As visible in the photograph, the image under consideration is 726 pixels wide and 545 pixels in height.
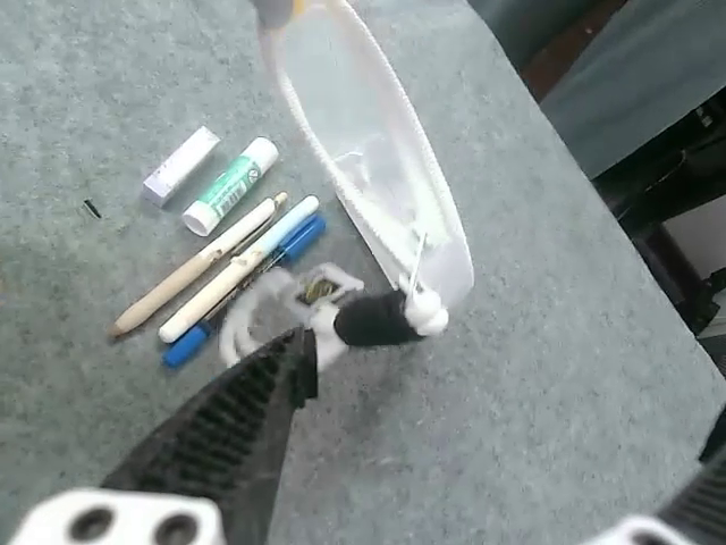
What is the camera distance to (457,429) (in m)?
0.349

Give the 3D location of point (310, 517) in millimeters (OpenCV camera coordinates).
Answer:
(-26, 141, 292)

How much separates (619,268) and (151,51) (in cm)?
42.8

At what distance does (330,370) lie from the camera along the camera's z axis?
12.88 inches

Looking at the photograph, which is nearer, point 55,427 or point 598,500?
point 55,427

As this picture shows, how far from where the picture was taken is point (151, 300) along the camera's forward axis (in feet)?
0.953

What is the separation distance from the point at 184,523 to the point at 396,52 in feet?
1.475

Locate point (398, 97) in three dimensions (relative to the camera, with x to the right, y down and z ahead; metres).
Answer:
(0.016, -0.062, 0.190)

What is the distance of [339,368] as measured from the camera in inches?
12.98

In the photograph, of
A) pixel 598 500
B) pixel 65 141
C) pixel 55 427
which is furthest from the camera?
pixel 598 500

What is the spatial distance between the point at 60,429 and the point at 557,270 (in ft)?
1.235

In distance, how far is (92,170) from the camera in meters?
0.311

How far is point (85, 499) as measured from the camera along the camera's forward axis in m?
0.073

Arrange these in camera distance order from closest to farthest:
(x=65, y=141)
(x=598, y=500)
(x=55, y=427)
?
(x=55, y=427)
(x=65, y=141)
(x=598, y=500)

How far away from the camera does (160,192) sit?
30.8 cm

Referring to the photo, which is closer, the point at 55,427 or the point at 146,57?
the point at 55,427

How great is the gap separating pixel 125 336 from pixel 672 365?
0.444 meters

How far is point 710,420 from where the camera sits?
0.452 m

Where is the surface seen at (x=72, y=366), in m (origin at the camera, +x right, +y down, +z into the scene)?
(-0.148, 0.052, 0.271)

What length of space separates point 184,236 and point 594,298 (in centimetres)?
34.1

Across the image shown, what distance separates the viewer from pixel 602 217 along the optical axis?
0.492 meters

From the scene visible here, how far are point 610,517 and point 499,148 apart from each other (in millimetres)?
308
